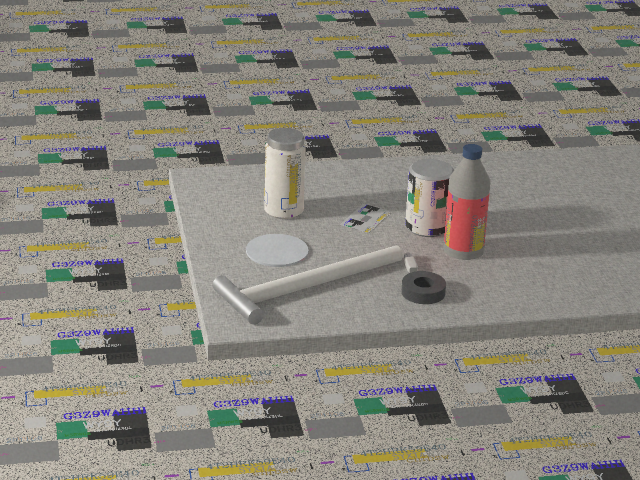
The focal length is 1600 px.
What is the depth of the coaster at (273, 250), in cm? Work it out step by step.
Real span ≈ 9.8 cm
Opposite edges: (246, 250), (307, 250)
Apparent span = 307 − 246 = 61 px
Depth = focal length × real span / apparent span = 1600 × 9.8 / 61 = 257.0 cm
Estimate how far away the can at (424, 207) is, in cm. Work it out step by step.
Real span ≈ 12.6 cm
Opposite edges: (421, 235), (432, 159)
Apparent span = √((432 − 421)² + (235 − 159)²) = 77 px
Depth = focal length × real span / apparent span = 1600 × 12.6 / 77 = 261.8 cm
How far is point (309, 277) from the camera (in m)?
2.458
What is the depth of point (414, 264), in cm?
252.1
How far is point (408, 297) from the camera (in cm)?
244.8
